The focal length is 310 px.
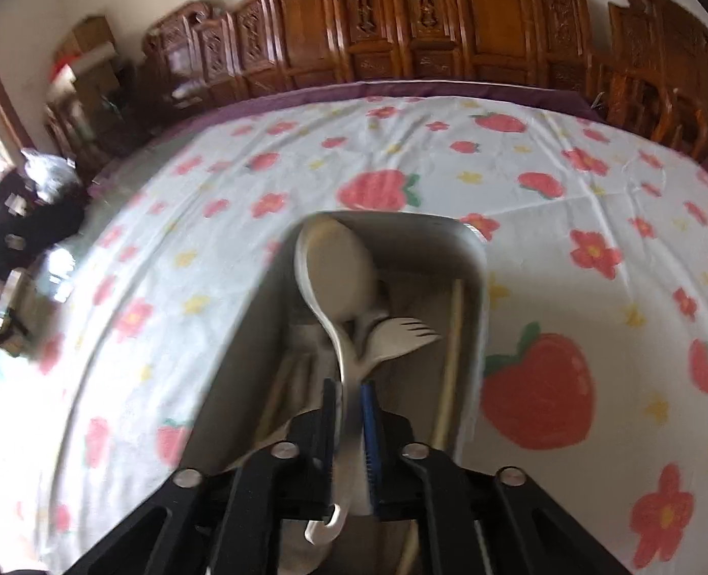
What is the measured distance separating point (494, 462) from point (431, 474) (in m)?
0.10

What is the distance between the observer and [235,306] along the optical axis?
0.771ft

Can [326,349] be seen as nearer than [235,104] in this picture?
Yes

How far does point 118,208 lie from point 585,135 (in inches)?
31.75

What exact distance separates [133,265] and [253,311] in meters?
0.26

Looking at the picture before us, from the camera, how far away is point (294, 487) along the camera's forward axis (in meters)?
0.07

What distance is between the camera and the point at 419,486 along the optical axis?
66mm

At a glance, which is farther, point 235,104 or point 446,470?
point 235,104

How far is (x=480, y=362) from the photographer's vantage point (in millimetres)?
122

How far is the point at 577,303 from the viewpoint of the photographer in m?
0.18

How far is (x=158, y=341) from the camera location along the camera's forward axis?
0.750 feet

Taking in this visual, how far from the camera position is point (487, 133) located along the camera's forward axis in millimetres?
349

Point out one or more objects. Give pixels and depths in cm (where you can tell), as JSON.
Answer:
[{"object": "grey metal tray", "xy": [469, 275], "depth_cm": 19.2}, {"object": "fork", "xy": [399, 338], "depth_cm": 17.3}, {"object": "large white spoon", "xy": [334, 270]}]

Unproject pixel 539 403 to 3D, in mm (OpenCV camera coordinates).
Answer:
(108, 64, 148)

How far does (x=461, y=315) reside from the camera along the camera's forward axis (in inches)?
7.58

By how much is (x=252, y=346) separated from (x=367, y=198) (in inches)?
7.32

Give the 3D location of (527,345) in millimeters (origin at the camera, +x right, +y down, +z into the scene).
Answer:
(108, 34, 172)
